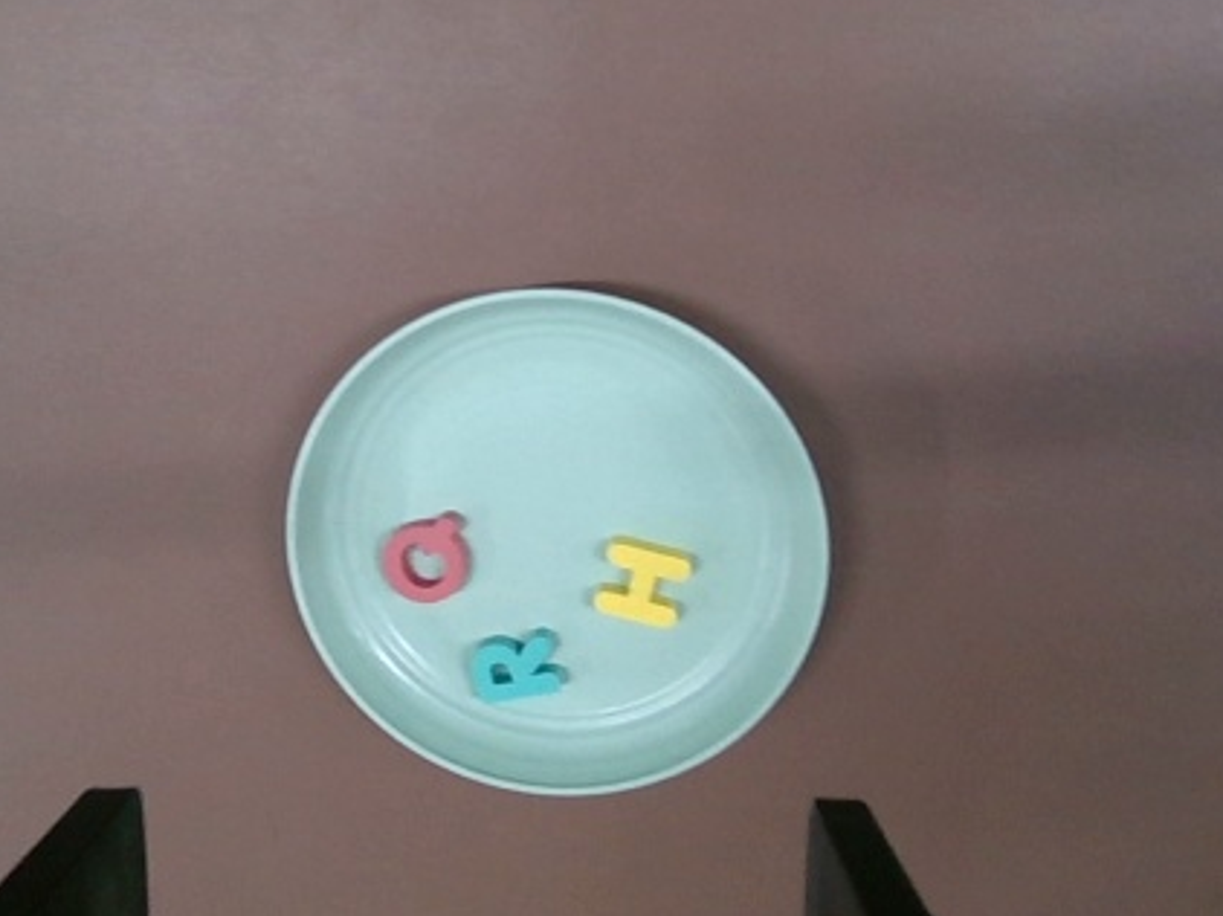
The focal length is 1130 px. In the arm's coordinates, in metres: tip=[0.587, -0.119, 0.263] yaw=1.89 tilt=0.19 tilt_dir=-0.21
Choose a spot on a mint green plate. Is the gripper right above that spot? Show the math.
Mint green plate: at (572, 418)
Going straight down, the gripper lands at: (589, 421)
Error right in the image: about -0.006 m
Error up in the image: about 0.001 m
Image right, in the arm's axes = (cos(yaw), sin(yaw)) = (cos(1.89), sin(1.89)) = (-0.314, 0.949)
Image up, in the arm's axes = (-sin(yaw), cos(yaw)) = (-0.949, -0.314)
Move = error right * image right + error up * image up = -0.006 * (-0.314, 0.949) + 0.001 * (-0.949, -0.314) = (0.001, -0.006) m
New position = tip + move = (0.587, -0.119) + (0.001, -0.006) = (0.588, -0.125) m
Distance to move = sqrt(0.001^2 + (-0.006)^2) = 0.006 m
Lined up (within 0.02 m)? 0.006 < 0.02, so yes
